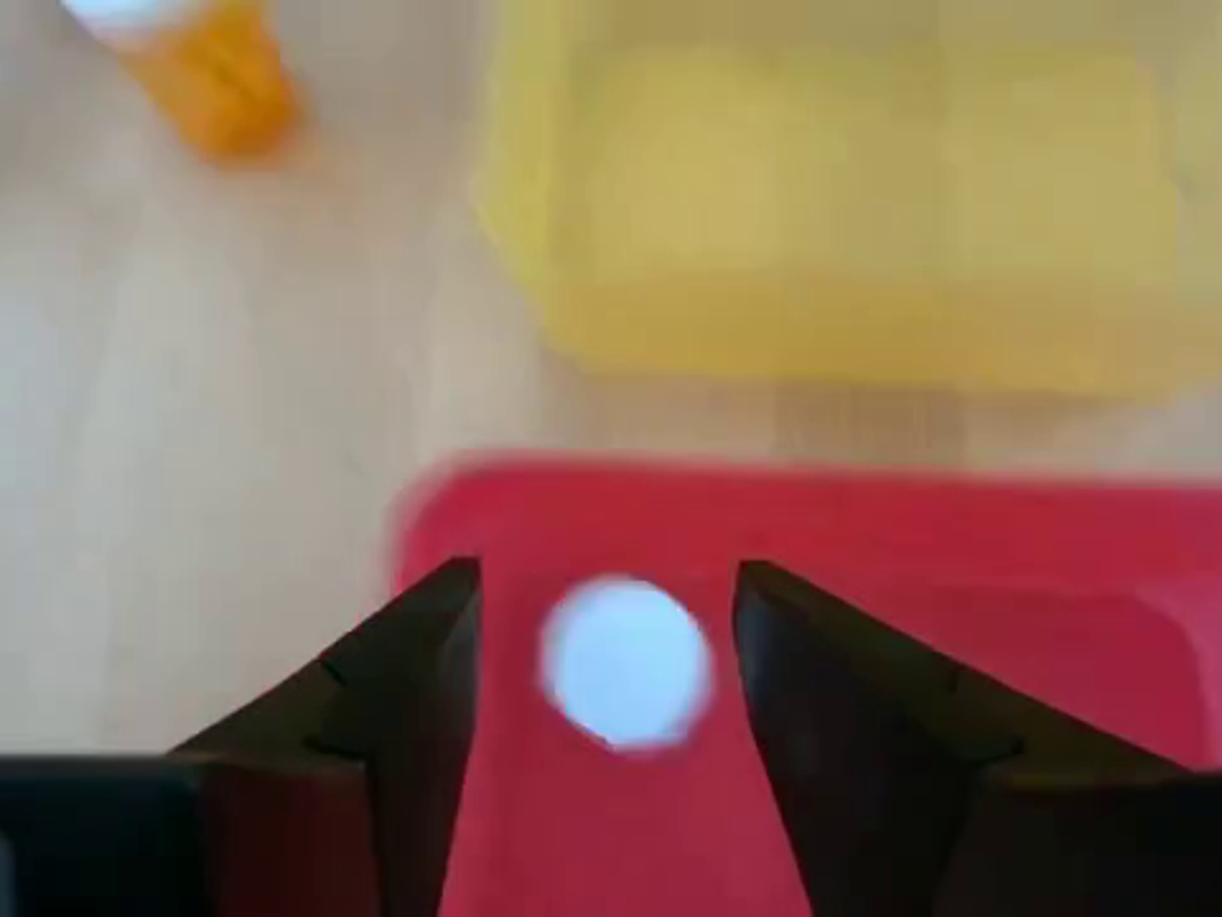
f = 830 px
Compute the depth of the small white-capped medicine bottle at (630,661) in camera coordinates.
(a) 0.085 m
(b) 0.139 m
(b) 0.139 m
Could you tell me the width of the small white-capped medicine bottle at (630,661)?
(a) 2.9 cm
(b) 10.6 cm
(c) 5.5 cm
(a) 2.9 cm
